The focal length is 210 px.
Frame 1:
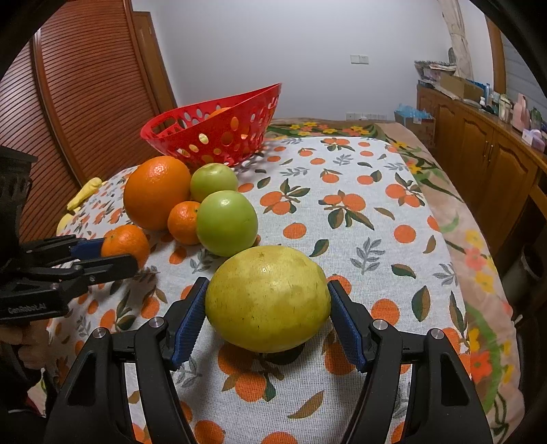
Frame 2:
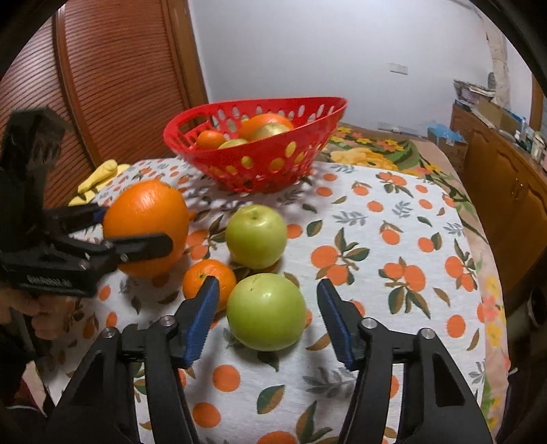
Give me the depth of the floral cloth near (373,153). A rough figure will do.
879 mm
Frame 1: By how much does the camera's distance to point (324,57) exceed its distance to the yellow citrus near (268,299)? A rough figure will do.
1341 mm
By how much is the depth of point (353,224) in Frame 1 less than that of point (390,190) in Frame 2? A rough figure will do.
63 mm
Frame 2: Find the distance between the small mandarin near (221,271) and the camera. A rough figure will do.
147 mm
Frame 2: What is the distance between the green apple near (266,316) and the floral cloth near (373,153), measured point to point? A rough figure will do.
1005 mm
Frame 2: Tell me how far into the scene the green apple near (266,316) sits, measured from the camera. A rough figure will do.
105 mm
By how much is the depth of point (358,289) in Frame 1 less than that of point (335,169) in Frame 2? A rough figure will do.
157 mm
